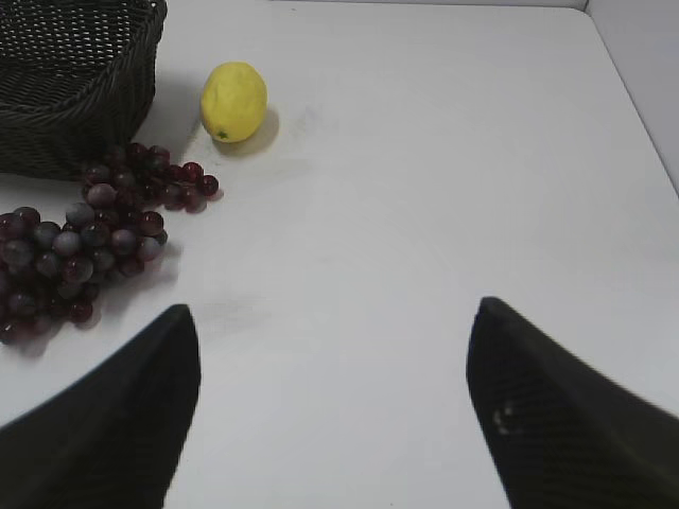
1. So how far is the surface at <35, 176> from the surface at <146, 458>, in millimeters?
Estimated: 437 millimeters.
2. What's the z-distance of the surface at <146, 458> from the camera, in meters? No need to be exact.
Depth: 0.09 meters.
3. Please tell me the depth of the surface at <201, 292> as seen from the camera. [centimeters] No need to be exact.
It's about 39 centimeters away.
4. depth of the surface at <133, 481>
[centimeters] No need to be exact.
That's 8 centimeters.
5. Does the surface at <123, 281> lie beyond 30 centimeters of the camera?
yes
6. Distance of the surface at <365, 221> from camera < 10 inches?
no
